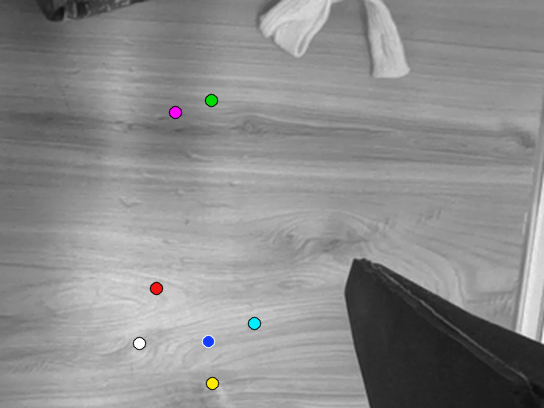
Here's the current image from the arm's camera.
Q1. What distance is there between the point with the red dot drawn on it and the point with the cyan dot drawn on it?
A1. Somewhere around 5.1 cm.

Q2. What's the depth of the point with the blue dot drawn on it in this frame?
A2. Close to 32.2 cm.

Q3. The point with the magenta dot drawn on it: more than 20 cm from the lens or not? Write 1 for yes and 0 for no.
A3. 1

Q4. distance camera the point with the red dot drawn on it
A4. The camera is 30.9 cm from the point with the red dot drawn on it.

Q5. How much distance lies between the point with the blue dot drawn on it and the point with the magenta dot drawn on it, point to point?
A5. Around 11.0 cm, point to point.

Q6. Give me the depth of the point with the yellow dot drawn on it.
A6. Roughly 32.7 cm from the viewpoint.

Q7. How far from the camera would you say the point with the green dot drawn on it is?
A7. The depth is 30.0 cm.

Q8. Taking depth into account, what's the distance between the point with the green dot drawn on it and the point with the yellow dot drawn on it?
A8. 13.7 cm

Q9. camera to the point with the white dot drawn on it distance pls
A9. Estimated at 31.2 cm.

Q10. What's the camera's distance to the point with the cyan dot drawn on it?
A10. I'd say 32.7 cm.

